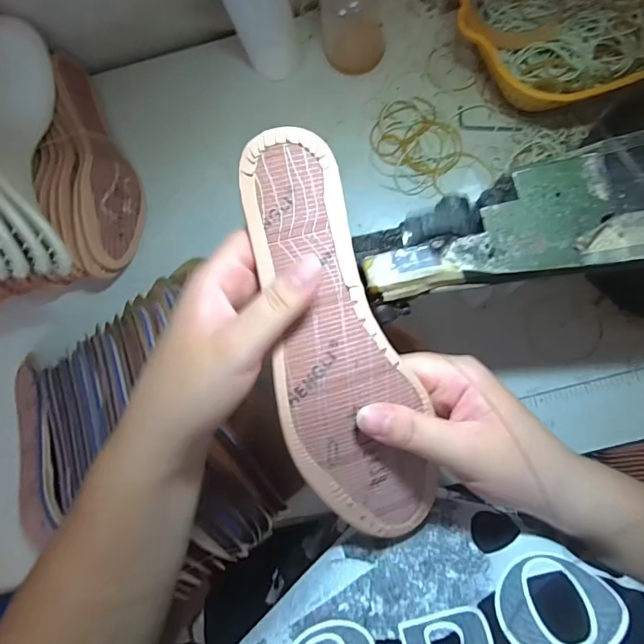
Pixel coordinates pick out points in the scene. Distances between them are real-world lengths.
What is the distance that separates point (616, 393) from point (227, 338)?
39.3 cm

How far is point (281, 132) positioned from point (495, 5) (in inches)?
12.46

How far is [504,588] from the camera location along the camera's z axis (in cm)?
23.9

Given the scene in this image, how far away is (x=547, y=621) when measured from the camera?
217 millimetres

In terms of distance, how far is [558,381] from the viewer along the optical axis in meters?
0.429

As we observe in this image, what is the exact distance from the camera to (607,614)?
21.0cm

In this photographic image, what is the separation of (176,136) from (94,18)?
0.129 metres

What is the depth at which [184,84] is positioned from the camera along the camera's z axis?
1.595 feet

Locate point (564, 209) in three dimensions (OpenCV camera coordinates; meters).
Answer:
(0.149, -0.070, 0.256)

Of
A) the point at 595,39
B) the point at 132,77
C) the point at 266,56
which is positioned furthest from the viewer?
the point at 132,77

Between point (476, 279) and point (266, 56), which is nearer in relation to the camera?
point (476, 279)

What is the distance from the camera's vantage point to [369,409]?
0.780ft

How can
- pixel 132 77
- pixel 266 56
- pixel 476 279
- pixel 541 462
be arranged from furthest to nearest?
pixel 132 77 > pixel 266 56 > pixel 476 279 > pixel 541 462

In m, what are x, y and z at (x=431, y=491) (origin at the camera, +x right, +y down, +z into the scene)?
(0.067, 0.101, 0.276)

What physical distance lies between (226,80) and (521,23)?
0.312m

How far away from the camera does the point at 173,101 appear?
1.604 feet

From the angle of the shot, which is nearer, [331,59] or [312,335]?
[312,335]

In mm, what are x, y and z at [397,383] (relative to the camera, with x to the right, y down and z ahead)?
(43, 33, 247)

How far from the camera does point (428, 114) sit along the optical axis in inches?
17.29

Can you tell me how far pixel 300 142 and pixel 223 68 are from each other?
1.073 ft

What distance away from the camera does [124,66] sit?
483 mm

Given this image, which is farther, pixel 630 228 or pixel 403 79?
pixel 403 79

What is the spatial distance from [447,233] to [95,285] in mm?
410
